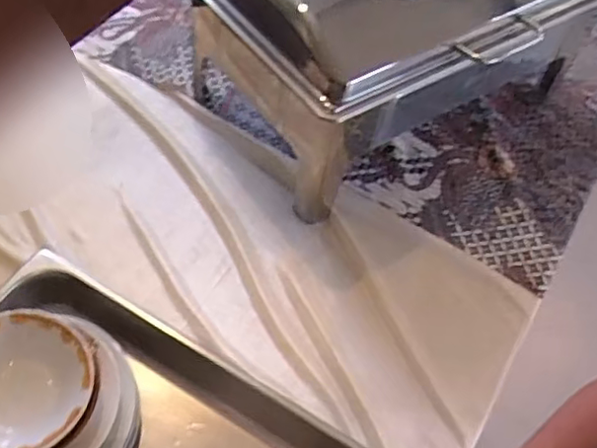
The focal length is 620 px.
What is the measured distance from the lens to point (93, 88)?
3.471 ft

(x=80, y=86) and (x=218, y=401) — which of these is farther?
(x=80, y=86)

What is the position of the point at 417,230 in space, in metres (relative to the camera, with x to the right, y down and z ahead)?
(0.180, 0.011, 0.987)

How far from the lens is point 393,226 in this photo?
0.987 meters

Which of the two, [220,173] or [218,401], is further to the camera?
[220,173]

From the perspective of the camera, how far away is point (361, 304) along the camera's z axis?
88.8cm

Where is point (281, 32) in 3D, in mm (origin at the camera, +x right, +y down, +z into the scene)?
(-25, -260, 862)

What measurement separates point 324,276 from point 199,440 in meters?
0.295

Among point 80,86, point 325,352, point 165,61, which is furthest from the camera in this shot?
point 165,61

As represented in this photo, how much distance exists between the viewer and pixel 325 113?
0.814m

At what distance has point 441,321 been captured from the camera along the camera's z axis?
898 millimetres

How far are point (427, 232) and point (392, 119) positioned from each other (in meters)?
0.187

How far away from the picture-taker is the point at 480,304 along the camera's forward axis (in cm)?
92.3

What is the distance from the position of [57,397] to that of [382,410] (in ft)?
1.311

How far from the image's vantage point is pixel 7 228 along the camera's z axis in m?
0.872

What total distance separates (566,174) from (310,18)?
0.525 m

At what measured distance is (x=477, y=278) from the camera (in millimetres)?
946

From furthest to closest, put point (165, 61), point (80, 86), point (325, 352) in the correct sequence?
1. point (165, 61)
2. point (80, 86)
3. point (325, 352)

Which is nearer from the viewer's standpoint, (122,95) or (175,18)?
(122,95)

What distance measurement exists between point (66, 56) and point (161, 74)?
0.167 meters

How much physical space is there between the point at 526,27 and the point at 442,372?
51.4 cm

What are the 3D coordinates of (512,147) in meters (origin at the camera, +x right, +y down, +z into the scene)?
(0.361, -0.129, 1.128)

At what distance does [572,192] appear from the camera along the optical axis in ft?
3.556
